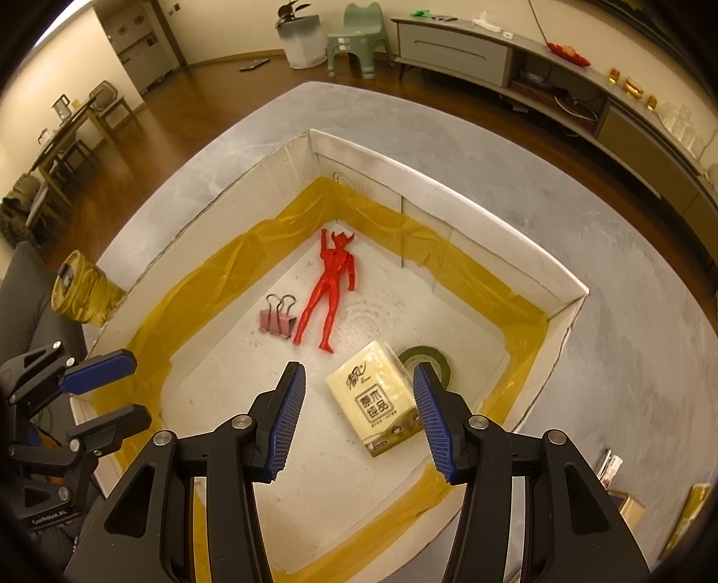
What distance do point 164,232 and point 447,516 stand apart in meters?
0.461

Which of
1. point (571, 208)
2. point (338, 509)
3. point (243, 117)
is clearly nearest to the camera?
point (338, 509)

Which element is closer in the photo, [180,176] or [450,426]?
[450,426]

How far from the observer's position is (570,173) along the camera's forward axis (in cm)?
86.3

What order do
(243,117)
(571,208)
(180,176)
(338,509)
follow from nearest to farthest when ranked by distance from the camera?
(338,509), (571,208), (180,176), (243,117)

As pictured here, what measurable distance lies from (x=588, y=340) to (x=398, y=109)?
431mm

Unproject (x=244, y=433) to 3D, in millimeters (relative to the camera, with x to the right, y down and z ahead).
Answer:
(-32, 40, 70)

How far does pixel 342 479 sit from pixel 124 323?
0.210 metres

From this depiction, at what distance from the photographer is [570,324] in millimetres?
106

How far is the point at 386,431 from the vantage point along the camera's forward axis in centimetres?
17.7

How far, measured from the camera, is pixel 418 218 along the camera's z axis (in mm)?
179

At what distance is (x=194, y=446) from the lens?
6.5 cm

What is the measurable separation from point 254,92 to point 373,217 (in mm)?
2053

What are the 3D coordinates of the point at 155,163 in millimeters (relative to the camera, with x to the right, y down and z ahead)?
(-1342, -900, 1349)

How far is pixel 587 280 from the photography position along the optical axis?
22.5cm

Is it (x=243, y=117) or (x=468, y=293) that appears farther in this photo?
(x=243, y=117)

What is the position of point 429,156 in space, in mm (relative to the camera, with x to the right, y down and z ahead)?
(98, -184, 322)

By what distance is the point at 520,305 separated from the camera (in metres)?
0.160

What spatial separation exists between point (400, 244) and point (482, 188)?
6.26 inches

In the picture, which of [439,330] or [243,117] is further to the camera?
[243,117]

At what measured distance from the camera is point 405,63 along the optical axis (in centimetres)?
112.6

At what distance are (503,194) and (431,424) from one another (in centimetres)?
29.8

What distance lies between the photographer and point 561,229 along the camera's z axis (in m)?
0.253
